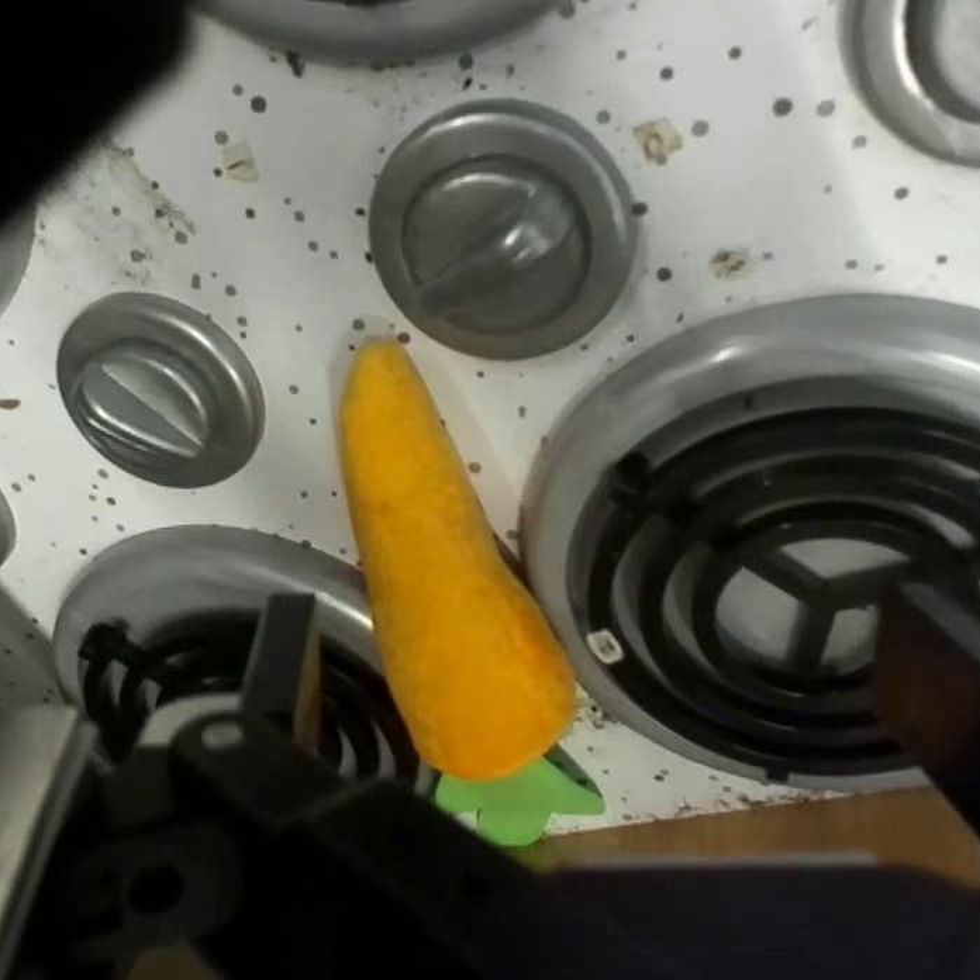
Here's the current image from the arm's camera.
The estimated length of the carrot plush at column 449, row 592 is 9.7 centimeters.
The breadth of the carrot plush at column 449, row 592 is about 3.3 centimeters.
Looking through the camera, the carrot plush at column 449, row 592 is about 23.5 centimeters away.
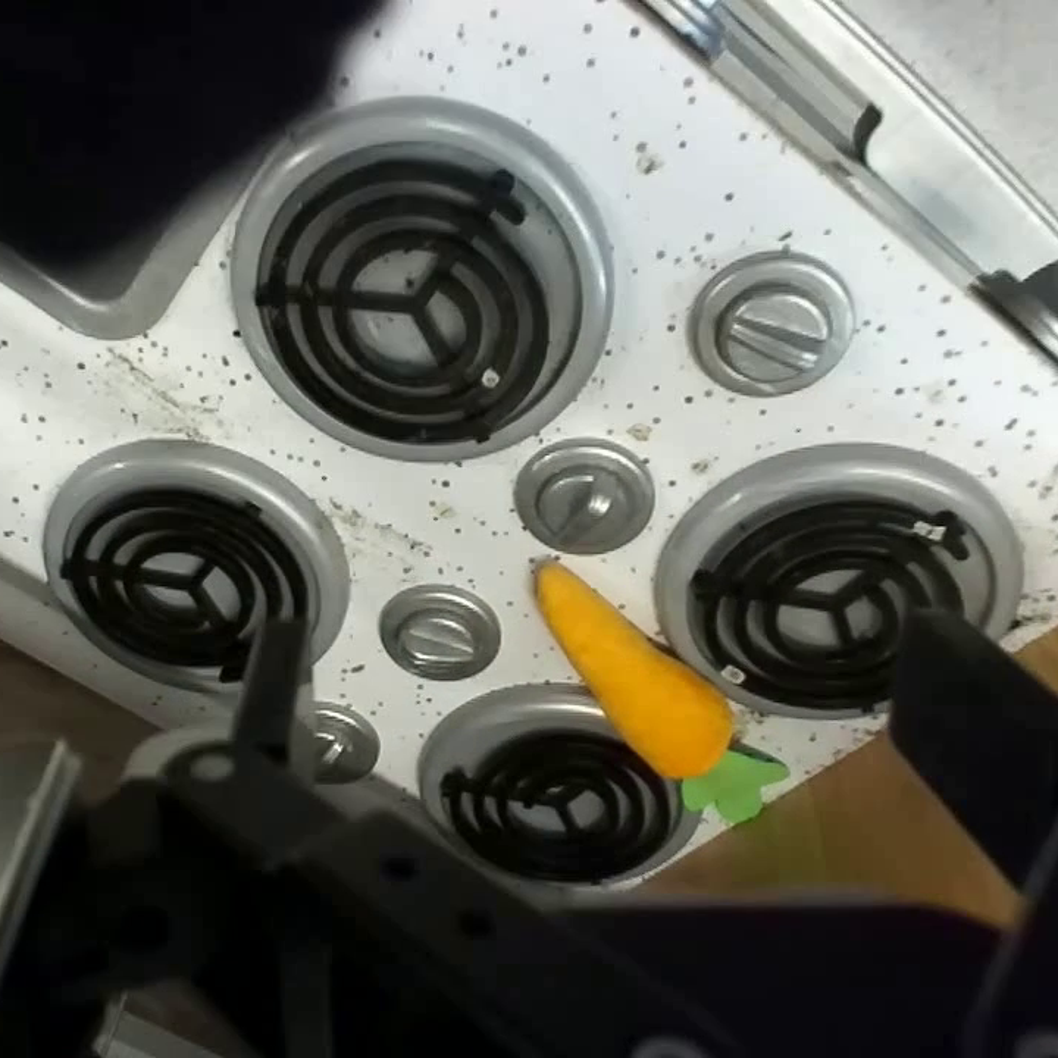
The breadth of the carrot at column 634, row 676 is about 3.8 centimeters.
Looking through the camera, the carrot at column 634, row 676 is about 44.3 centimeters away.
